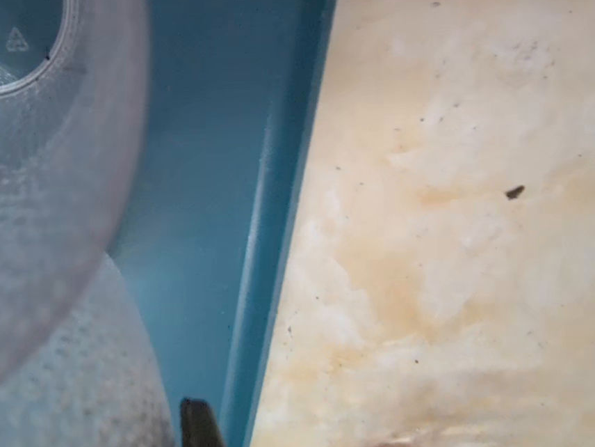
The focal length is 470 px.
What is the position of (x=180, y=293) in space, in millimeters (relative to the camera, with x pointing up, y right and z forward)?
(-24, -43, 169)

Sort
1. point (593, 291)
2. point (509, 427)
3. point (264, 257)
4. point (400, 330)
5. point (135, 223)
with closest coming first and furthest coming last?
point (135, 223)
point (264, 257)
point (400, 330)
point (593, 291)
point (509, 427)

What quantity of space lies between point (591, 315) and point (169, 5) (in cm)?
22.1

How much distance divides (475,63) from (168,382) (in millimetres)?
154

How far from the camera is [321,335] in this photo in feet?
0.675

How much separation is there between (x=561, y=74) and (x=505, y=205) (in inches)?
1.82

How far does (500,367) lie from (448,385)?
0.024 meters

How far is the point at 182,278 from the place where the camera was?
167 mm

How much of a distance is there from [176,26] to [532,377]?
0.220 m

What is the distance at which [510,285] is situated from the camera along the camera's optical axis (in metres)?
0.226

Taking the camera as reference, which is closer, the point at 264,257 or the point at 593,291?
the point at 264,257

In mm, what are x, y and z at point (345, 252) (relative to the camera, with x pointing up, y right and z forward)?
(-9, 16, 190)

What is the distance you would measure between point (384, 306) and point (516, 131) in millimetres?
76

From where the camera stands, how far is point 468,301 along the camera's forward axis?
0.223 meters

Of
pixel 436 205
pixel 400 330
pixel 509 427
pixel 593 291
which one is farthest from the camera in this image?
pixel 509 427

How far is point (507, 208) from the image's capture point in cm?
20.6

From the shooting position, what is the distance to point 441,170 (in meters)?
0.188

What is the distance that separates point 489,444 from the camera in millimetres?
272

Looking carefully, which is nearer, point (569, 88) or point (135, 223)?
point (135, 223)

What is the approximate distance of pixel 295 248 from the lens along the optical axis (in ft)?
0.598

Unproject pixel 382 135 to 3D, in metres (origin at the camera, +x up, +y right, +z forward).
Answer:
(0.029, 0.027, 0.173)

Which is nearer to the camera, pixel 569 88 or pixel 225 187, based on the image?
pixel 225 187

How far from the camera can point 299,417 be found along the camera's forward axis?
0.733 feet
